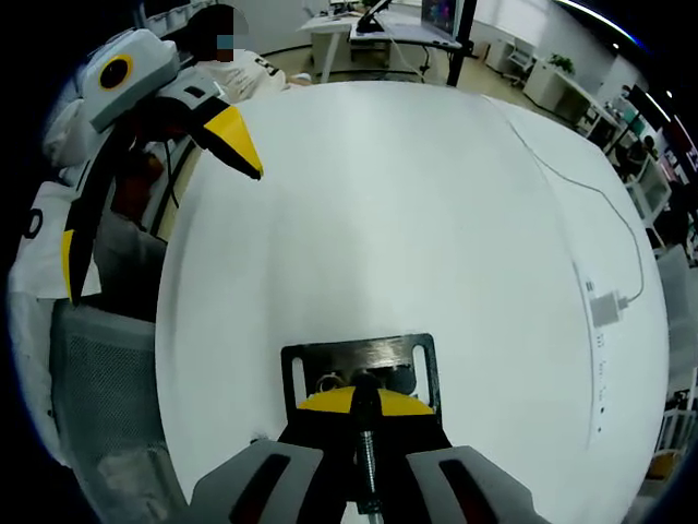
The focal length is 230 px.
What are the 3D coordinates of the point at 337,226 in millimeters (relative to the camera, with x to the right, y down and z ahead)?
(-24, -55, 236)

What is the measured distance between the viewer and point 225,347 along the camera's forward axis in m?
0.195

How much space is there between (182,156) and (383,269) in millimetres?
1915

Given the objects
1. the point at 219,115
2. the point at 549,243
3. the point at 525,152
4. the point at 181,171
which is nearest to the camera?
the point at 219,115

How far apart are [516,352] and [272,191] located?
33.2 centimetres

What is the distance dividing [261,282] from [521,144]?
48.9 cm

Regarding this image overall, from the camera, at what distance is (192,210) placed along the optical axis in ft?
0.815

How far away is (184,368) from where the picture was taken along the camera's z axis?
18.4 centimetres

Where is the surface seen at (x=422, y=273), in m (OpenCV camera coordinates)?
(0.061, -0.006, 0.220)

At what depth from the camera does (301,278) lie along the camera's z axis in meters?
0.218

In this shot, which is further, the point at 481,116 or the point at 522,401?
the point at 481,116

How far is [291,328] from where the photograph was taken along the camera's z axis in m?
0.203

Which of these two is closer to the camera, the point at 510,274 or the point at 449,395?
the point at 449,395

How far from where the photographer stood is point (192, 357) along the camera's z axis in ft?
0.620

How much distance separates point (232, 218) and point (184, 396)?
21.5 centimetres

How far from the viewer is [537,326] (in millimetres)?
201

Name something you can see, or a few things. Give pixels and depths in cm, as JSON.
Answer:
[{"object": "vise", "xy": [360, 354], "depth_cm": 15.4}]

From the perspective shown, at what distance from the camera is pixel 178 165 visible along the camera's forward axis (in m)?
1.157
